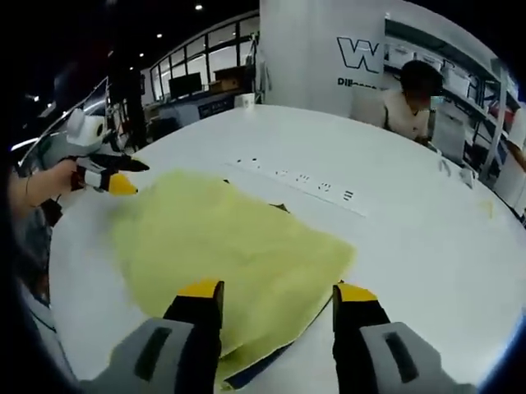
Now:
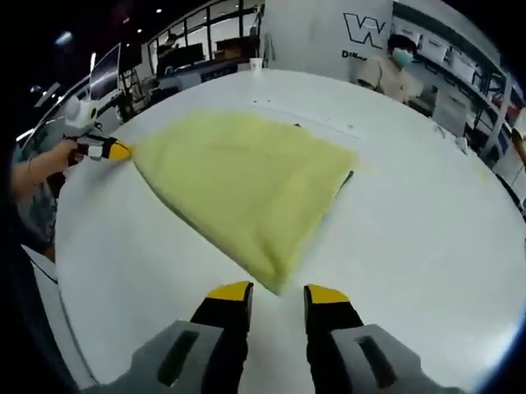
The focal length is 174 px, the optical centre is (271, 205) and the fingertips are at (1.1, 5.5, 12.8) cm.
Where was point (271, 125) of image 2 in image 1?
[253, 206]
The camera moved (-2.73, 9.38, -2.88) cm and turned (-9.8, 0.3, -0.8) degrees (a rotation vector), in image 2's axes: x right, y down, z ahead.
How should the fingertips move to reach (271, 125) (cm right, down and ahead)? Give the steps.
In image 1: (253, 206)
Lens distortion: too large to triangulate
Depth by eye ~ 27.3 cm
Right of the camera ~ 0.0 cm
Down from the camera ~ -13.4 cm
From the fingertips = (right, down, depth) - fingertips = (0.0, -13.4, 27.3) - (1.1, 5.5, 12.8) = (-1.1, -18.9, 14.5) cm
Between the fingers? no
